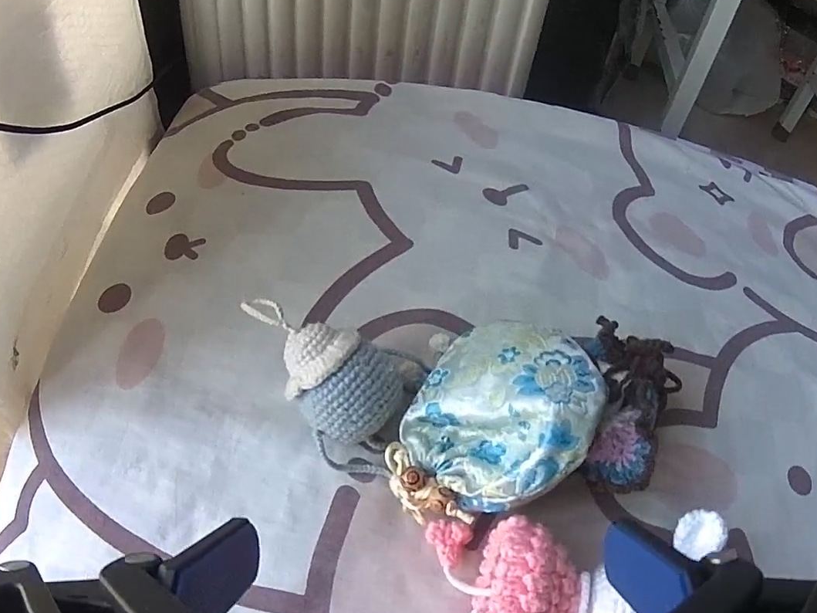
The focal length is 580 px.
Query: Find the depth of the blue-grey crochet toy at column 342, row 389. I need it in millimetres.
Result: about 259 mm
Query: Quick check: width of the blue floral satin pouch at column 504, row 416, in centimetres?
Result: about 8.9 cm
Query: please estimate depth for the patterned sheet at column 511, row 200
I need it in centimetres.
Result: about 40.6 cm
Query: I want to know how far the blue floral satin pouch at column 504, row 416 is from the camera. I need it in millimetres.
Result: about 241 mm
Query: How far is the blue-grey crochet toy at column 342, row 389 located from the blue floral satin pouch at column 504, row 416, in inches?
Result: about 2.9 in
